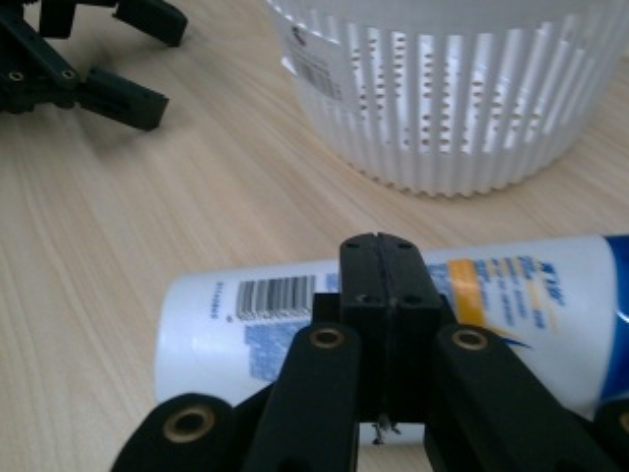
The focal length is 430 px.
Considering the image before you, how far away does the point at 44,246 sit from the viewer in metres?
0.219

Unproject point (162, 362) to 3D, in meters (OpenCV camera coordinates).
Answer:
(-0.049, 0.041, 0.140)

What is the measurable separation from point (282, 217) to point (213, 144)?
0.068m

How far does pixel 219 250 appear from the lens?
198 millimetres

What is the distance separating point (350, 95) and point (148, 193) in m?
0.125

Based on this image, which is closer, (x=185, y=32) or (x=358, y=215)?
(x=358, y=215)

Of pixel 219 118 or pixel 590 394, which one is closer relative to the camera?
pixel 590 394

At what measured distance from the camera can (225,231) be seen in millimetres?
204

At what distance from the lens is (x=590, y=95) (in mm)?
154

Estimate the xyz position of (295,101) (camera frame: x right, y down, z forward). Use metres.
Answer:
(-0.010, -0.077, 0.245)

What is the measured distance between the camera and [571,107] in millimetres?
153

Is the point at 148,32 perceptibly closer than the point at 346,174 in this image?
No

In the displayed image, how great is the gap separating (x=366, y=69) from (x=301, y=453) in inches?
4.92

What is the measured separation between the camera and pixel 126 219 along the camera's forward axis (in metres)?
0.219

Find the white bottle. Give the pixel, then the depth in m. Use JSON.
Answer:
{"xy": [250, 309], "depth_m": 0.136}

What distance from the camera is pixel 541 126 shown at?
155 millimetres

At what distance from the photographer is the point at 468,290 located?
11.9 centimetres

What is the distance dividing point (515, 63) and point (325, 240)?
101 millimetres

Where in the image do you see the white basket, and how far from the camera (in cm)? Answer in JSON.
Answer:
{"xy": [466, 89], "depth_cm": 13.6}
